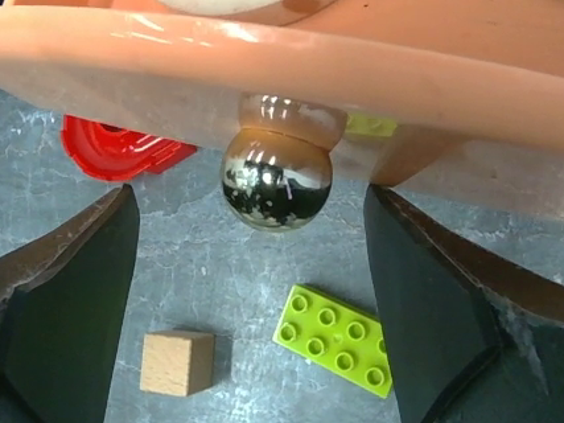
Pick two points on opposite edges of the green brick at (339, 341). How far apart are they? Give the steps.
Actual span ≈ 3.3 cm
Edges: (326, 368), (356, 309)
Span in the image = √((356 − 326)² + (368 − 309)²) = 66 px
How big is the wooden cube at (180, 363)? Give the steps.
Actual span ≈ 3.8 cm
Edges: (141, 361), (211, 365)
Span in the image = √((211 − 141)² + (365 − 361)²) = 70 px
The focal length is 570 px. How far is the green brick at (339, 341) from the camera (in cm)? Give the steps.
Depth = focal length × actual span ÷ span in the image = 570 × 3.3 ÷ 66 = 28.5 cm
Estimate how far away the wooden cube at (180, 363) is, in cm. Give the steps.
Depth = focal length × actual span ÷ span in the image = 570 × 3.8 ÷ 70 = 30.9 cm
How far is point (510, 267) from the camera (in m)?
0.092
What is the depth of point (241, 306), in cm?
33.0
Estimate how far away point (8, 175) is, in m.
0.418
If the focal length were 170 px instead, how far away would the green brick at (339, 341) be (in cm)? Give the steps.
Depth = focal length × actual span ÷ span in the image = 170 × 3.3 ÷ 66 = 8.5 cm
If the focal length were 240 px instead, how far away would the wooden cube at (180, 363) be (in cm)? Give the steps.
Depth = focal length × actual span ÷ span in the image = 240 × 3.8 ÷ 70 = 13.0 cm
